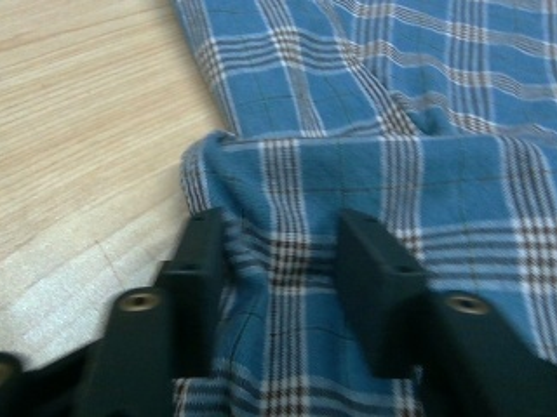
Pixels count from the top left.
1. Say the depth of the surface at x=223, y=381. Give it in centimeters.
8.2 cm
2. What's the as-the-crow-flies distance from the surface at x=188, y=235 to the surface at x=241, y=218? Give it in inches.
0.8 in
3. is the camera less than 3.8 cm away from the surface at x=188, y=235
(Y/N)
N
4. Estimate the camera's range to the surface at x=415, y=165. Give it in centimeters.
11.0 cm
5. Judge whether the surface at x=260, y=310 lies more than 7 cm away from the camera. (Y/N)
Y
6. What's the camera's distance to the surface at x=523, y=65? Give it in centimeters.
17.5 cm
